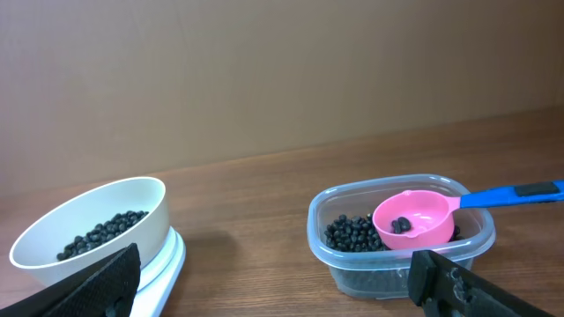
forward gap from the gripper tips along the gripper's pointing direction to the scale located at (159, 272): 17.1cm
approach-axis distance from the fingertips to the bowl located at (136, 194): 27.8cm
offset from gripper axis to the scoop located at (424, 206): right: 15.4cm / down: 10.2cm
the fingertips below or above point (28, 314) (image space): above
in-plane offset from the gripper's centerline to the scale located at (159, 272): left: 13.9cm / down: 18.5cm
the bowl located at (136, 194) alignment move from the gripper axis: left: 20.8cm / down: 14.6cm
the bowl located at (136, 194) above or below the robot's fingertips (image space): above
